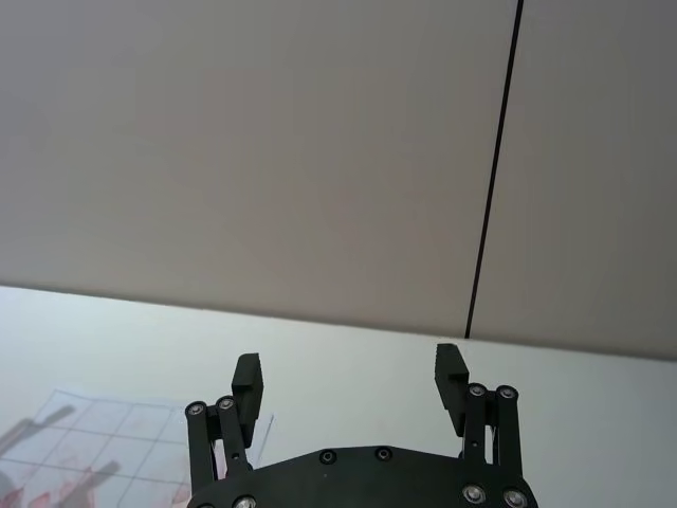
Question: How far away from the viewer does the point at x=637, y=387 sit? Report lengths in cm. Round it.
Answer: About 37 centimetres.

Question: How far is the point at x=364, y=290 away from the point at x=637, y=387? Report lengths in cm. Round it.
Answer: About 26 centimetres.

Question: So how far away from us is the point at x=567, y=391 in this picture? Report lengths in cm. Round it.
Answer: About 37 centimetres.

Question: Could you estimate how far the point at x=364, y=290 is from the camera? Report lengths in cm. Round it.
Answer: About 44 centimetres.

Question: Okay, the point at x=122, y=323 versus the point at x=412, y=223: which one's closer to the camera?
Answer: The point at x=412, y=223.

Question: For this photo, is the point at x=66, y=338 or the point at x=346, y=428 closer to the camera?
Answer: The point at x=346, y=428.

